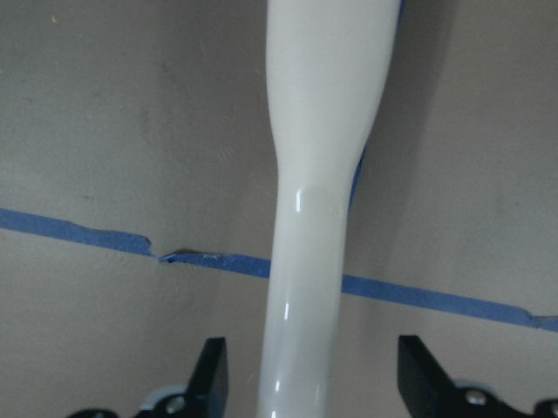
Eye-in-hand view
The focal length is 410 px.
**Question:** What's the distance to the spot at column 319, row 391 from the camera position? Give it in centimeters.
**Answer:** 13.4 centimeters

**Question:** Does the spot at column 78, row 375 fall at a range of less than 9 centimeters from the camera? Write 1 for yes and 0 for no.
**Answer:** 0

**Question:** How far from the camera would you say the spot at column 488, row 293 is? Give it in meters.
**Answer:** 0.199 meters

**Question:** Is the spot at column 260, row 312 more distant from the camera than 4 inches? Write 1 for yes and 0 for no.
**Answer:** 1

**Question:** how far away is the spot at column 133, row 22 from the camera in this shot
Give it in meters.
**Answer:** 0.163 meters

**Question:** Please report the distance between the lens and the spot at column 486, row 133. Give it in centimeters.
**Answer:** 17.5 centimeters

